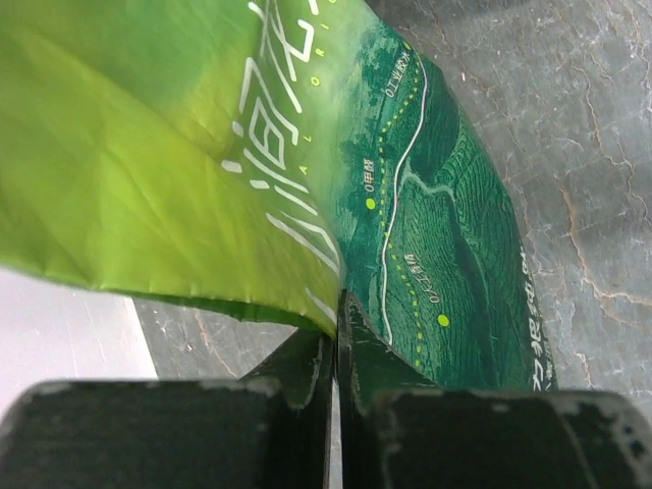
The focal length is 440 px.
deeper object, the spot at pixel 536,439 vs the spot at pixel 162,370 - the spot at pixel 162,370
the spot at pixel 85,412 camera depth - 1.3 inches
depth at the spot at pixel 598,348 - 12.3 inches
